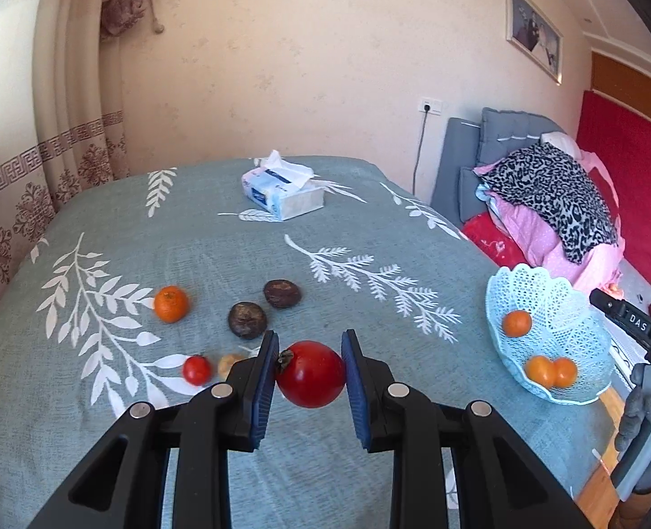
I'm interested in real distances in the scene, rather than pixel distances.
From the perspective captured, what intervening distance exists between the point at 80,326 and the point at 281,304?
0.821 feet

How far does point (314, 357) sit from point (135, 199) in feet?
1.726

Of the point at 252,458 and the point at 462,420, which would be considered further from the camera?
the point at 252,458

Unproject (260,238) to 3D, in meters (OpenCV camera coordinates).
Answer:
(-0.094, -0.038, 0.394)

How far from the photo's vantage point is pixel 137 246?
1.138 ft

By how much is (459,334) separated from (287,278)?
22.2 centimetres

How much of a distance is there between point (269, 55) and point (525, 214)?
1.412 metres

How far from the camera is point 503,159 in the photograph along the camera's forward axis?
1334mm

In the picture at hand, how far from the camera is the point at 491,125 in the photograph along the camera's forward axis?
1252mm

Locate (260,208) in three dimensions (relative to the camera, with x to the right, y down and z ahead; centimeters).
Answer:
(-11.3, -9.8, 46.9)

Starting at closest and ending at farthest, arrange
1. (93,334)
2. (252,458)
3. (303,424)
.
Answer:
1. (252,458)
2. (303,424)
3. (93,334)

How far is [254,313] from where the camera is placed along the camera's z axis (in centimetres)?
26.5

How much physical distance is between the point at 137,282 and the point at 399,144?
1463mm

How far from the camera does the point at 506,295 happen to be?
314 millimetres

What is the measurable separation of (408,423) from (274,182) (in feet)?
1.430

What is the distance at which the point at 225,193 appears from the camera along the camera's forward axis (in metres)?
0.493

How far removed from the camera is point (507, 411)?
0.208 meters

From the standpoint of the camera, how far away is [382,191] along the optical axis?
1.895ft

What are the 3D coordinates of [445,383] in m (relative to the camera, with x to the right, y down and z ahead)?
(0.121, 0.118, 0.241)

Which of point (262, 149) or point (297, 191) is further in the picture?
point (262, 149)

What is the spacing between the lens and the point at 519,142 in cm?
134.3

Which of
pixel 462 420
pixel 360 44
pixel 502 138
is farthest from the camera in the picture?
pixel 502 138

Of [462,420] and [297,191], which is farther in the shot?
[297,191]
